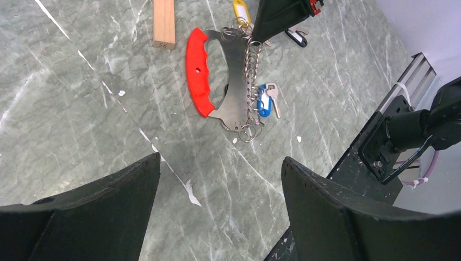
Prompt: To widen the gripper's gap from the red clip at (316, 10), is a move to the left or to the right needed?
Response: left

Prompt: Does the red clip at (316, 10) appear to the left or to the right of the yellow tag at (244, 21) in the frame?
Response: right

